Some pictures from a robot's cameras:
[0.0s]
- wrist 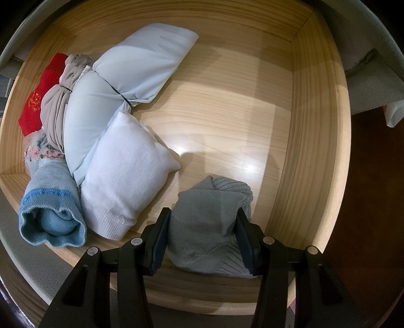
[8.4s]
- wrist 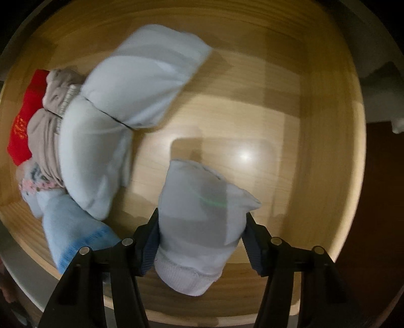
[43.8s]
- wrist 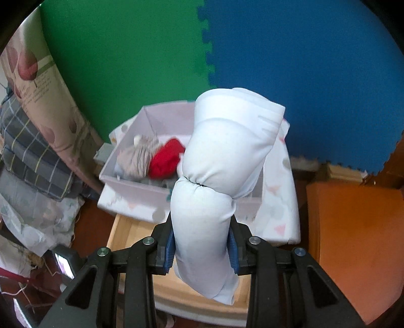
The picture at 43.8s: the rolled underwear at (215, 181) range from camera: 8.0 cm
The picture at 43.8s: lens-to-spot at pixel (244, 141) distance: 8.0 cm
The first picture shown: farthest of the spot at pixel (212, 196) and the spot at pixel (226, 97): the spot at pixel (226, 97)
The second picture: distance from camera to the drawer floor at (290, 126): 12.6 cm
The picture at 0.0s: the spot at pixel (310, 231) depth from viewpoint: 8.2 cm
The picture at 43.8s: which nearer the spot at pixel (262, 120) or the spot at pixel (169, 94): the spot at pixel (262, 120)
